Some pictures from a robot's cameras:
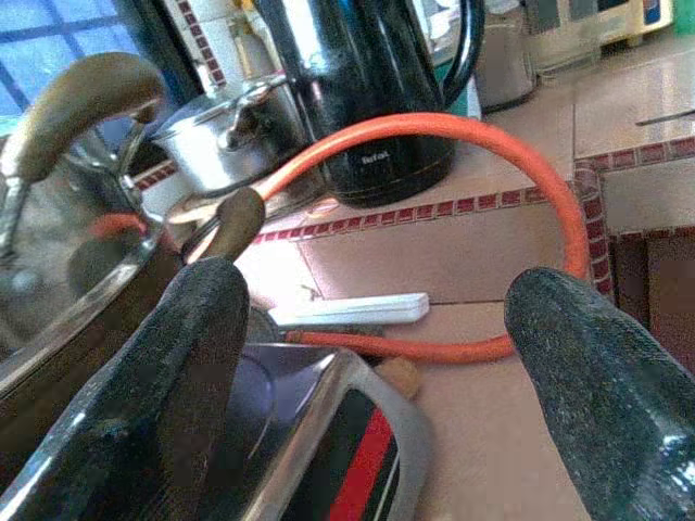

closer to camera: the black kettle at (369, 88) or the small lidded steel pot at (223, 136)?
The black kettle.

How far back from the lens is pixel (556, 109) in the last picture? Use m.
0.533 metres.

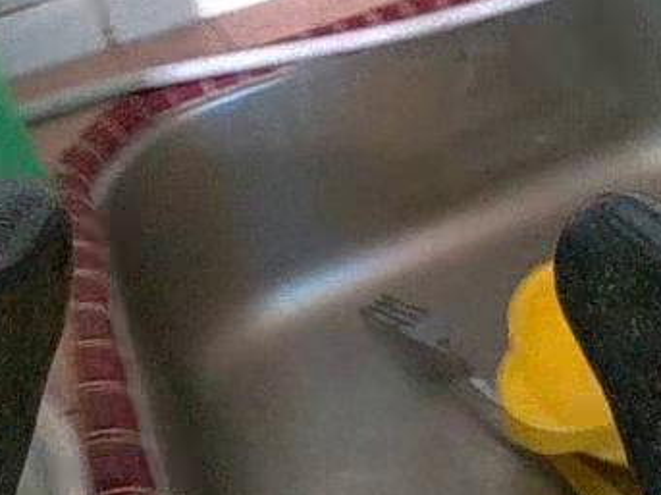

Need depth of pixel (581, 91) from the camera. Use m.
0.455 metres.

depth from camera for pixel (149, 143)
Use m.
0.364 metres.

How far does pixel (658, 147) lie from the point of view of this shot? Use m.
0.483 metres.

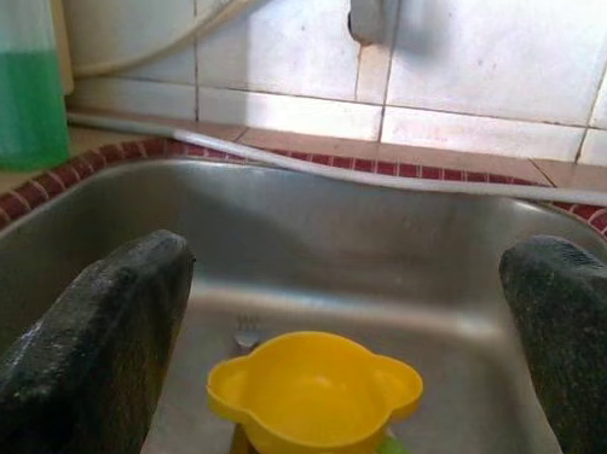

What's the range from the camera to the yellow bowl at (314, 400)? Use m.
0.351 metres.

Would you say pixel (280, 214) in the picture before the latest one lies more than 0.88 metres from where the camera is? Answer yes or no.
No.

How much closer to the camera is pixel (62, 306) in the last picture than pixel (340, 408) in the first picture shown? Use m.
0.190 metres.

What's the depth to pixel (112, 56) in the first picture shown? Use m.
0.157 metres.

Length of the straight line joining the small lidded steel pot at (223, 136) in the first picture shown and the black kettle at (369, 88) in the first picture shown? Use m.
0.203 metres.

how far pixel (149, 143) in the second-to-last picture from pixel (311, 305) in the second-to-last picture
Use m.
0.133 metres.

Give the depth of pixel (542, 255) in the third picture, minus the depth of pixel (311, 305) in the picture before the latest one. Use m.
-0.345 metres.

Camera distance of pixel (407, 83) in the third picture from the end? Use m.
0.423 metres.

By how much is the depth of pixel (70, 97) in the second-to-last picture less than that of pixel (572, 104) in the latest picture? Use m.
0.085 metres.

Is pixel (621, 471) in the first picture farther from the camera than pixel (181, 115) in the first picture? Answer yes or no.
No.

